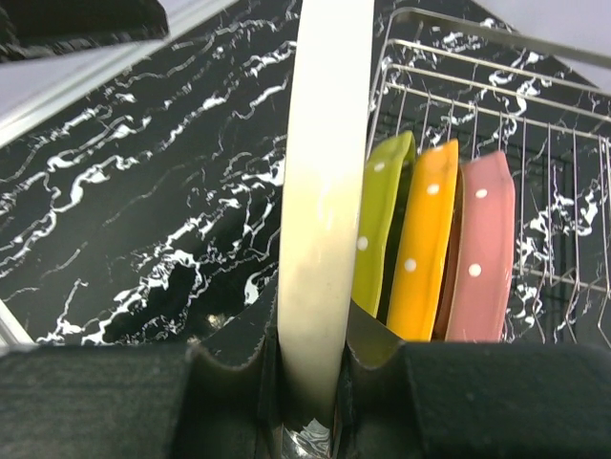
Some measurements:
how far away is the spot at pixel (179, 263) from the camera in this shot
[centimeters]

38.1 cm

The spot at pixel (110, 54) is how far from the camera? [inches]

18.6 in

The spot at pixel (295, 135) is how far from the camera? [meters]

0.076 m

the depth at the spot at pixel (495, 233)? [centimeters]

20.4 cm

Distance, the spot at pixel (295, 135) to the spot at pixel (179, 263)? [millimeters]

335 mm

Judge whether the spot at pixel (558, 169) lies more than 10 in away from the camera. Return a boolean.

true

